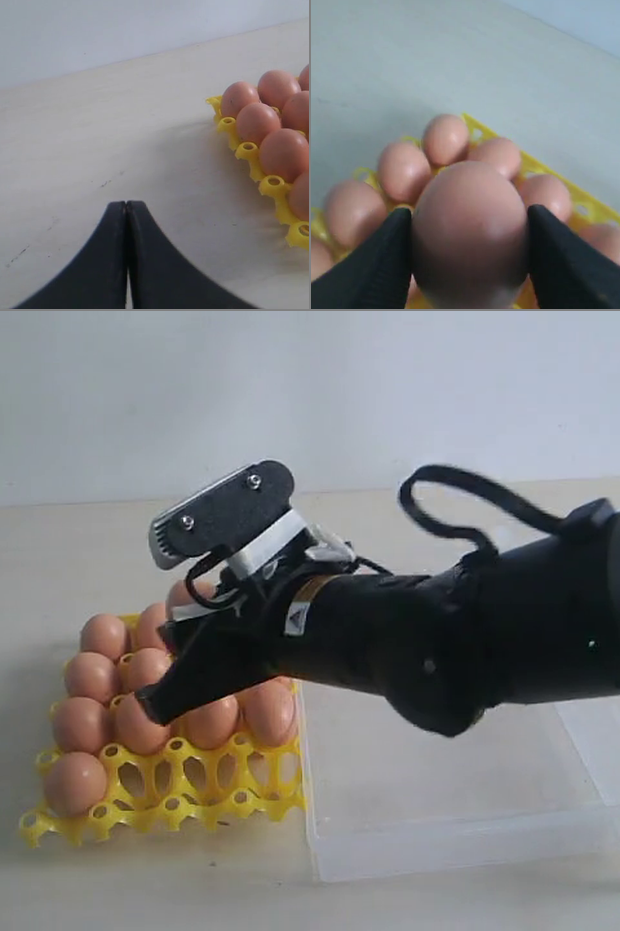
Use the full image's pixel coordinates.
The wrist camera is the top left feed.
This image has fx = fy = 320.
Determine the axial distance between the fingertips and the yellow tray at (250, 152).
17.8 cm.
How far must the arm move sideways so the gripper is aligned with the yellow tray at (250, 152)?
Right: 12.0 cm.
